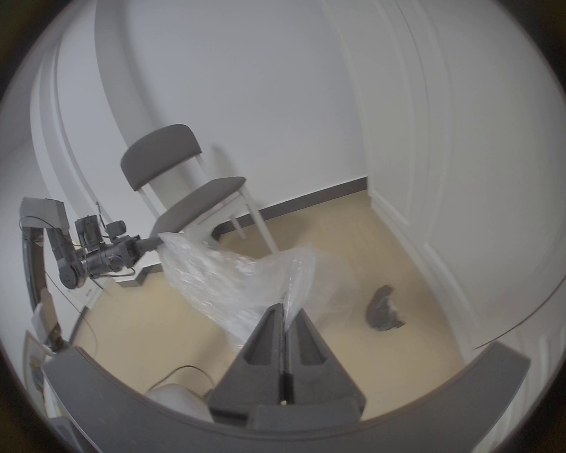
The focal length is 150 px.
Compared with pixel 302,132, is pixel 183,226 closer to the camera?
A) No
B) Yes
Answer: B)
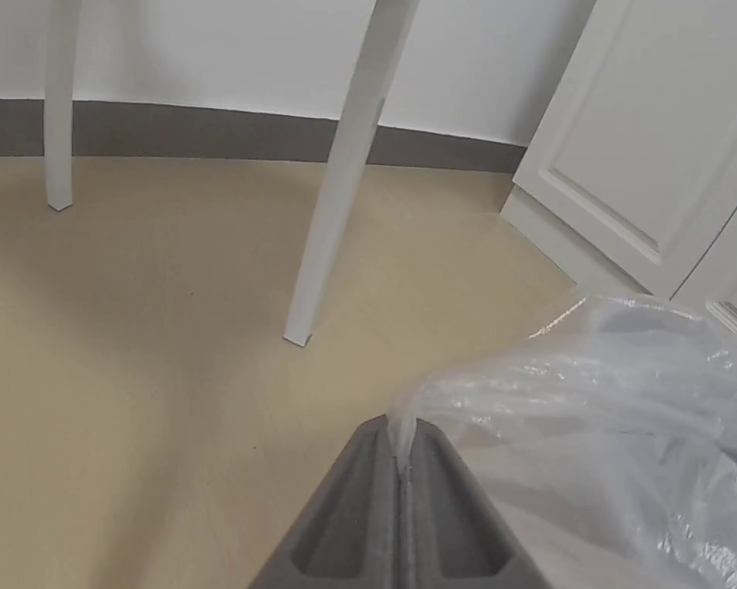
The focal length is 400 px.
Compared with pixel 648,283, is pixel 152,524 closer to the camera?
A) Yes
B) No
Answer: A)
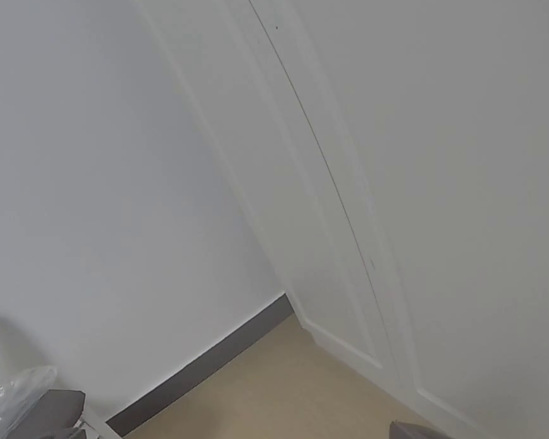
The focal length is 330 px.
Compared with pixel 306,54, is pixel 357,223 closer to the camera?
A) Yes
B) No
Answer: B)
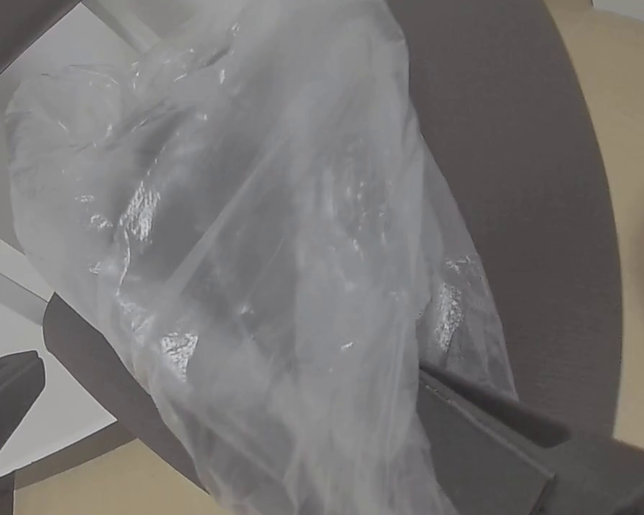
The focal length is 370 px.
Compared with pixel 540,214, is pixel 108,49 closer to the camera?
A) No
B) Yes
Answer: A)
